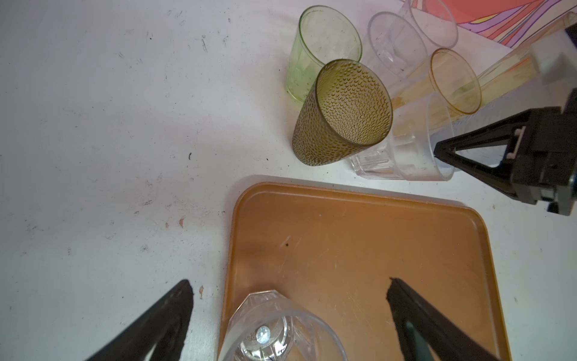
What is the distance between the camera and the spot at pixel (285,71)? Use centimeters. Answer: 27.5
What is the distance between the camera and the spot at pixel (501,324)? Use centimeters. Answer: 28.4
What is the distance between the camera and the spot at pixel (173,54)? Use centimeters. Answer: 23.2
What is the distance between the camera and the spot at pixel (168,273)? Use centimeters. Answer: 18.4
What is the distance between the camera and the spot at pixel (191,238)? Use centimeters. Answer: 19.6
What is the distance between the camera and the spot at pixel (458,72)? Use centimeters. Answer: 26.3
